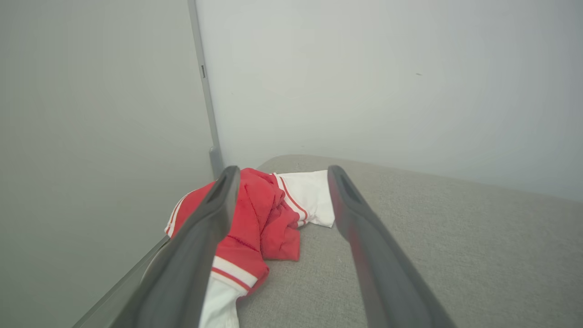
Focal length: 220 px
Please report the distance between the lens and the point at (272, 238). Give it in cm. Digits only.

26.7

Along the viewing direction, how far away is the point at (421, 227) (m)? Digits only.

0.293

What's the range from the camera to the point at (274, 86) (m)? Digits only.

0.647

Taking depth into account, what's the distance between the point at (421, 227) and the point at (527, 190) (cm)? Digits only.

44.0

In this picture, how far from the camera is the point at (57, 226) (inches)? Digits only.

16.2

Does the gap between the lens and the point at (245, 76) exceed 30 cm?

Yes.

